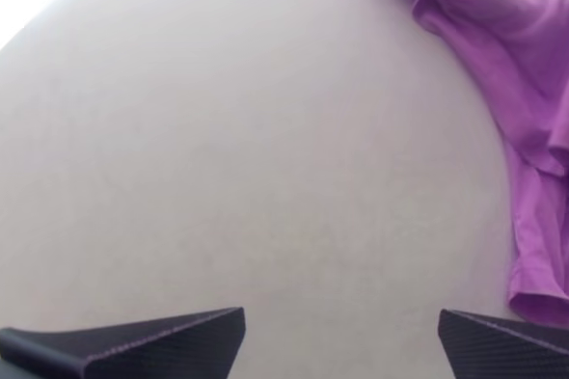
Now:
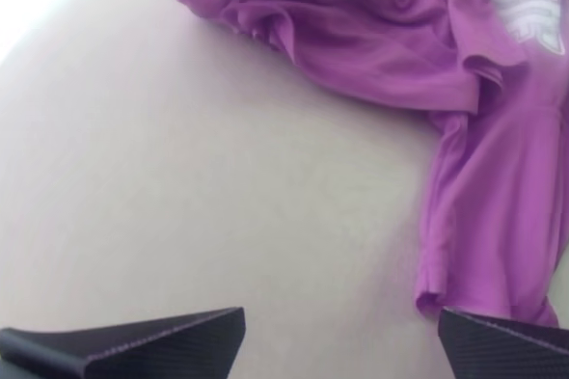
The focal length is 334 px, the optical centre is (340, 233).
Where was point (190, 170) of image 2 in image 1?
[411, 45]
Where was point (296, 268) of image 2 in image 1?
[473, 136]
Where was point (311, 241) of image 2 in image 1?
[485, 125]
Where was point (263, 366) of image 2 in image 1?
[433, 194]
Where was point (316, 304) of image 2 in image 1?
[481, 166]
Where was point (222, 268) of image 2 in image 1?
[423, 112]
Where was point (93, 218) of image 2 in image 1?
[315, 37]
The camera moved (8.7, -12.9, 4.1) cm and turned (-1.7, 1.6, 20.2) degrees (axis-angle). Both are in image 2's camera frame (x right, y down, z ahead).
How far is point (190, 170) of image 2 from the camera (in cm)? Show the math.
Match in image 1: (411, 45)
Lens distortion: too large to triangulate
Estimated depth: about 18.8 cm
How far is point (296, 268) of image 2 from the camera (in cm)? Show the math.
Match in image 1: (473, 136)
Lens distortion: too large to triangulate
Estimated depth: about 18.8 cm
